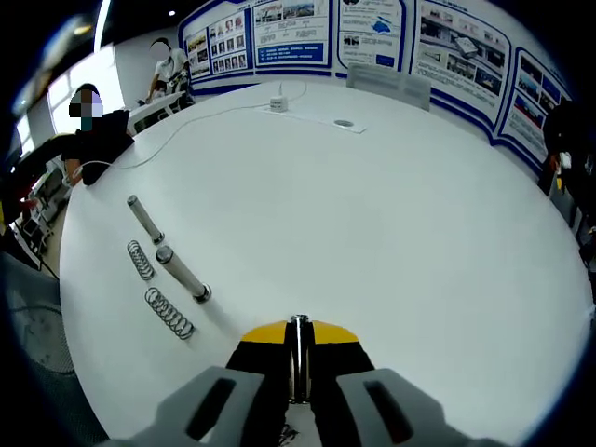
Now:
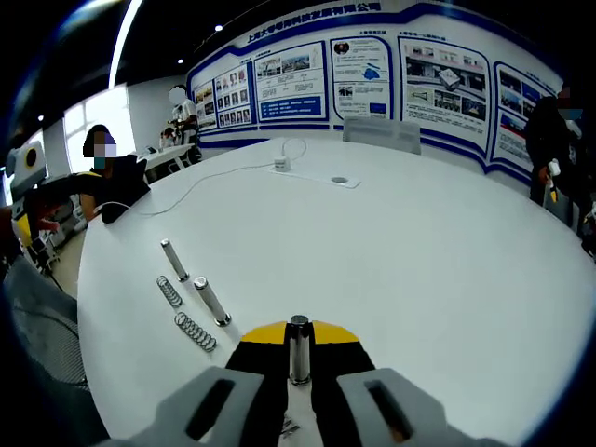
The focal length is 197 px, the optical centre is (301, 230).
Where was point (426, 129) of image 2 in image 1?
[435, 90]
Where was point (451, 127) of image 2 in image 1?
[462, 92]
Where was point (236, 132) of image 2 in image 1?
[230, 78]
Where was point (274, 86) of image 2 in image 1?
[273, 31]
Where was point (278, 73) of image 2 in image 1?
[279, 19]
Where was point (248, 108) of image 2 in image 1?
[244, 53]
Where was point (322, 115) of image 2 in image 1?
[324, 62]
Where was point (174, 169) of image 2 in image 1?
[163, 118]
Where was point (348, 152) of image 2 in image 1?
[353, 96]
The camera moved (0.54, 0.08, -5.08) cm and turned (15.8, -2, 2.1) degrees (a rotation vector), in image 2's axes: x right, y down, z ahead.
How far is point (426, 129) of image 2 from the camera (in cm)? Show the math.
Same point in image 1: (435, 90)
Lens distortion: too large to triangulate
Estimated depth ≈ 145.6 cm
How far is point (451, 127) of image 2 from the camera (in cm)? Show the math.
Same point in image 1: (462, 92)
Lens distortion: too large to triangulate
Estimated depth ≈ 126.7 cm
